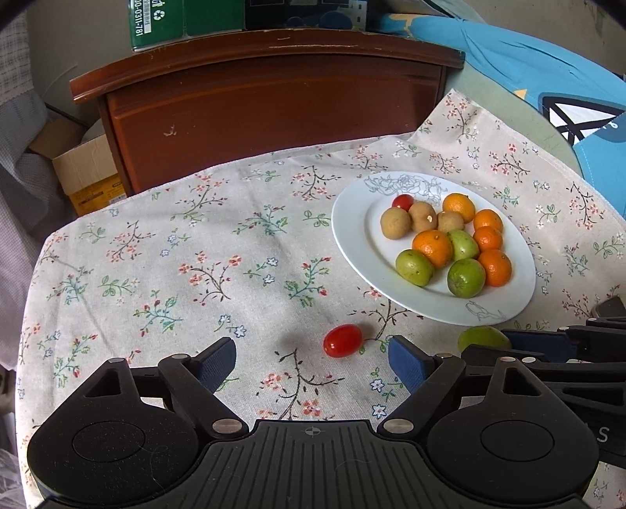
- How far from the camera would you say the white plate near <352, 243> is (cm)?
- The camera is 23.0 centimeters from the white plate near <352, 243>.
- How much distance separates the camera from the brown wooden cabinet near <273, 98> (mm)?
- 282 millimeters.
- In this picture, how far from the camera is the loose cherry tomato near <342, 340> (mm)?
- Looks like 173 millimeters.
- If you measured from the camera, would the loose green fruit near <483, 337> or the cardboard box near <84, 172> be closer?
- That's the loose green fruit.
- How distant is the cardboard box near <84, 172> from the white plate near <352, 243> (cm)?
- roughly 41.7 centimeters
